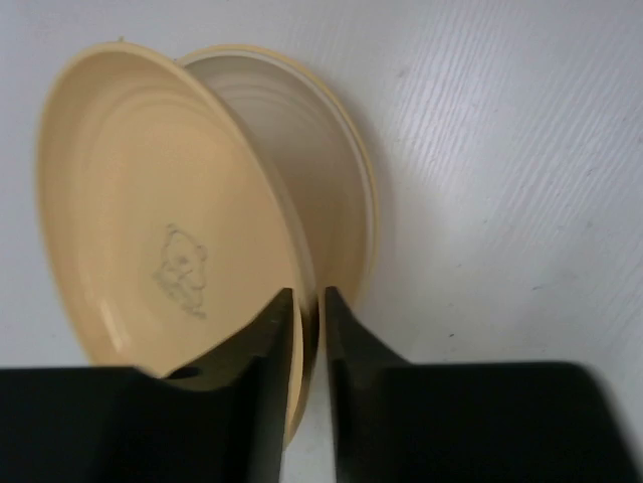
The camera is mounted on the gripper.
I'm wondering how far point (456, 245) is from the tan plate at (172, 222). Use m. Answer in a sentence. The distance is about 0.149 m.
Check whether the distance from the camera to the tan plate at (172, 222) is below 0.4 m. yes
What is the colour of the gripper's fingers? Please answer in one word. Black
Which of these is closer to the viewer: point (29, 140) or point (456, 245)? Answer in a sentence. Point (456, 245) is in front.
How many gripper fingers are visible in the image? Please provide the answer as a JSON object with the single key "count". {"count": 2}
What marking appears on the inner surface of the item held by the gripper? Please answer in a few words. A cartoon bear outline
